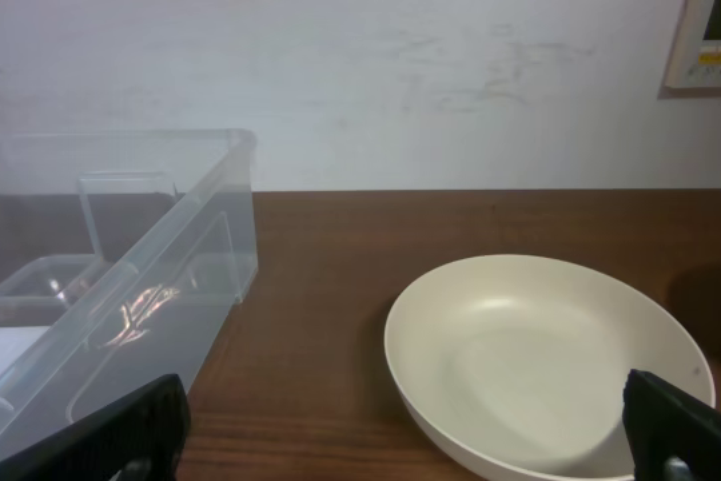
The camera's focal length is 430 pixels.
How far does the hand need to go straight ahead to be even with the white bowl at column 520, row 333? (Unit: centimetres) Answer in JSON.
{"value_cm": 22.3}

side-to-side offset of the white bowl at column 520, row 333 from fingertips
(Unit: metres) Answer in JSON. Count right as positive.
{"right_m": 0.102}

